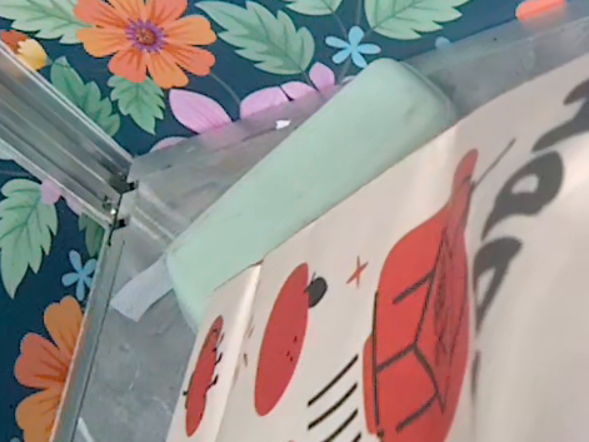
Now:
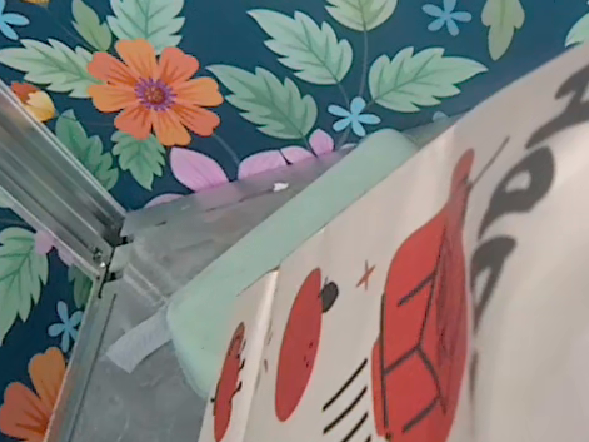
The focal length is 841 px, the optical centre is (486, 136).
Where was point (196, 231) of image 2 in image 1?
[201, 173]
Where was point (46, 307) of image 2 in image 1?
[58, 257]
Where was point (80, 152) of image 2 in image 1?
[78, 99]
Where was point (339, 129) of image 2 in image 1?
[338, 61]
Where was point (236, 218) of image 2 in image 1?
[239, 158]
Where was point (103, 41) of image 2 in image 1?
out of view
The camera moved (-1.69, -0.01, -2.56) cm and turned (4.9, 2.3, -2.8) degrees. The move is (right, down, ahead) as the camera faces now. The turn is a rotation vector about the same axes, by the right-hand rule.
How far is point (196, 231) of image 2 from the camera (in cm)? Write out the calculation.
Match in image 1: (201, 173)
Lens distortion: small, but non-square pixels can throw off triangulation
Depth ≈ 56.2 cm
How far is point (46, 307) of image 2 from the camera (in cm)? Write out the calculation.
Match in image 1: (58, 257)
Lens distortion: small, but non-square pixels can throw off triangulation
Depth ≈ 59.5 cm
